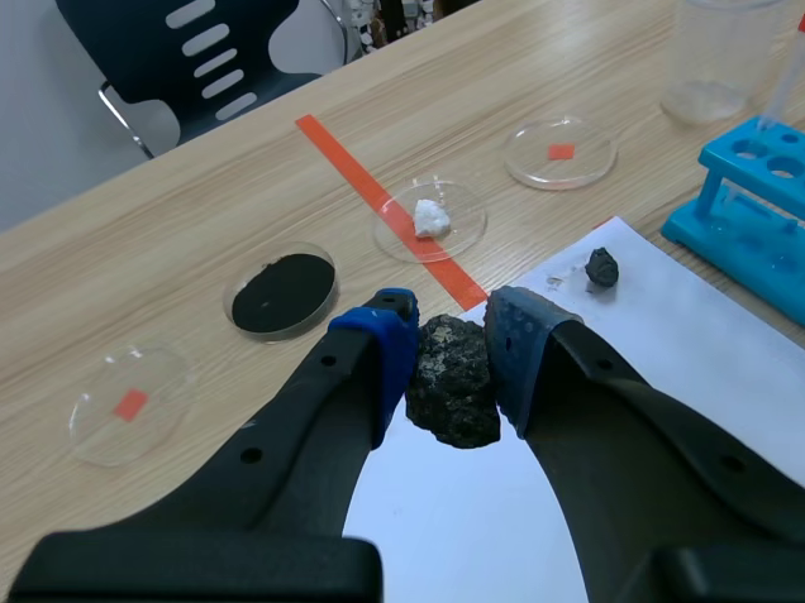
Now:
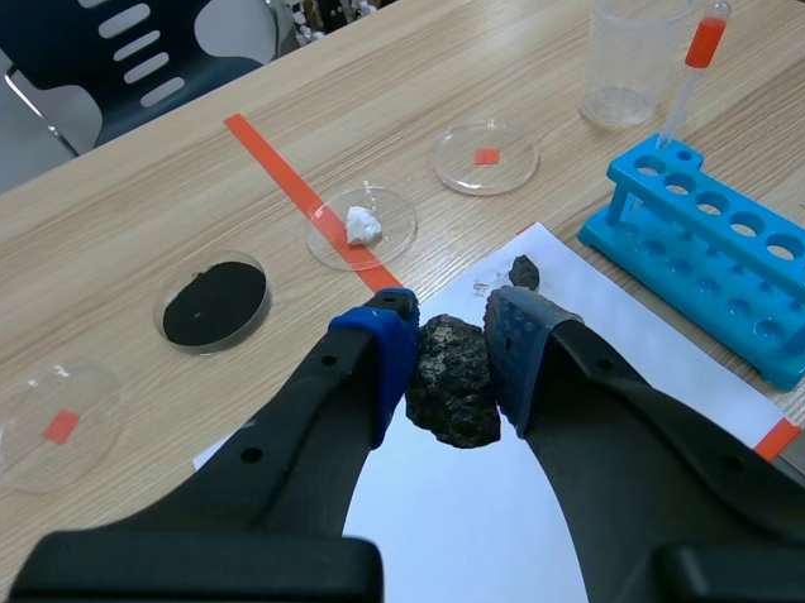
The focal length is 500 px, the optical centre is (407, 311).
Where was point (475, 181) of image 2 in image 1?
[548, 176]
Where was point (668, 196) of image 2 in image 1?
[772, 180]
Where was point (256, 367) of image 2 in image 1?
hidden
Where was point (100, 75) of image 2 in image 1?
[181, 91]
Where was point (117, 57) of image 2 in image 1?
[197, 73]
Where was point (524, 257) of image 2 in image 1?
[603, 250]
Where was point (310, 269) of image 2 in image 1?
[377, 261]
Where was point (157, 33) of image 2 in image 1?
[234, 51]
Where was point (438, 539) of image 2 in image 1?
[507, 540]
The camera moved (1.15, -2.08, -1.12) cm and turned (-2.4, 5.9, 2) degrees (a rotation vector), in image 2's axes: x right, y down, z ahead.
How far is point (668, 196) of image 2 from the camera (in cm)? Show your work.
Same point in image 1: (772, 180)
Lens distortion: small
Corrected for the turn = (772, 180) rotated by (2.4, -5.9, -2) degrees = (697, 156)
Disparity in y = 156 − 196 = -40 px
Pixels from centre = 156 − 311 = -155 px
Depth = (focal length × move down − pixels from centre × move ahead) / disparity = (500 × (-2.08) − (-155) × (-1.12)) / (-40) = (-1040 − 173.6) / (-40) = -1213.6 / (-40) = 30.3 cm
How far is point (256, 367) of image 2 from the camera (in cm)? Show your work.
Same point in image 1: hidden, so can't triangulate
Estimated depth ≈ 34.9 cm
